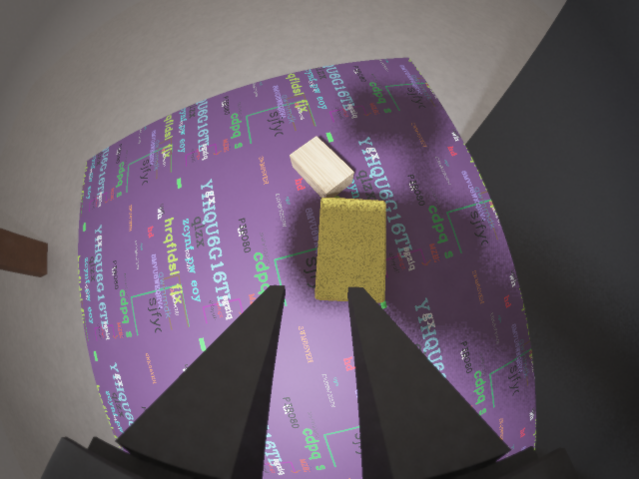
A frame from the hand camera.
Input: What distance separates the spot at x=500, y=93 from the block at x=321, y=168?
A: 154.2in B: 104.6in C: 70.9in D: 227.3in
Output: C: 70.9in
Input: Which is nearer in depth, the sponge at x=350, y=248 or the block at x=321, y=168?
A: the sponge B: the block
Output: A: the sponge
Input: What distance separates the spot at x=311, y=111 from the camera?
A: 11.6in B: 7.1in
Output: A: 11.6in
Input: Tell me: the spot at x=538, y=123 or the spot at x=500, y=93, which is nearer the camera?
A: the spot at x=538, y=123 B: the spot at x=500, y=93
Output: A: the spot at x=538, y=123
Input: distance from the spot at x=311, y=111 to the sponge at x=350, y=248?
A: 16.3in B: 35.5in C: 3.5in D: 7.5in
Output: D: 7.5in
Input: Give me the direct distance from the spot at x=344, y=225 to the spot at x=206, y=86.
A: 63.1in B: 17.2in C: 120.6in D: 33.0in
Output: A: 63.1in
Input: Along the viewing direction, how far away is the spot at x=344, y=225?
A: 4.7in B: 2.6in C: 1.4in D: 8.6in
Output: D: 8.6in
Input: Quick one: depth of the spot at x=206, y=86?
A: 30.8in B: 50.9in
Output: B: 50.9in
